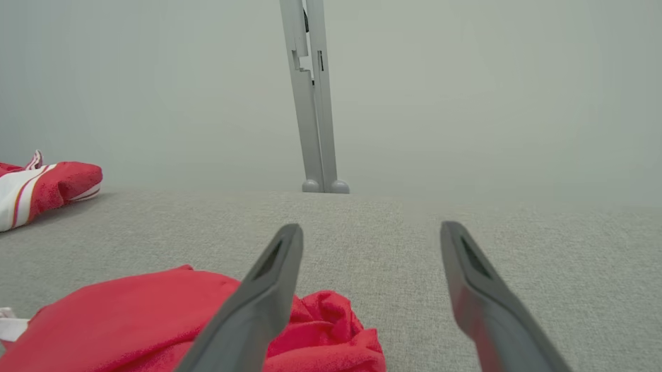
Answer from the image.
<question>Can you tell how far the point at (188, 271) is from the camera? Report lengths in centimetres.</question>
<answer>23.4 centimetres</answer>
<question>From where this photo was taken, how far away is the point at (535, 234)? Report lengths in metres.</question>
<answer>0.323 metres</answer>
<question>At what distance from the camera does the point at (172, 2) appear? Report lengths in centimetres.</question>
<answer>69.0 centimetres</answer>
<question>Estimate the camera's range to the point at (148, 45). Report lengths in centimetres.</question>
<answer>74.3 centimetres</answer>
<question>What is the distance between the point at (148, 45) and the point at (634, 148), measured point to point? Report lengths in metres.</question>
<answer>0.947 metres</answer>
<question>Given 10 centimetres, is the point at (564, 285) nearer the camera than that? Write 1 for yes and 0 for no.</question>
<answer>0</answer>
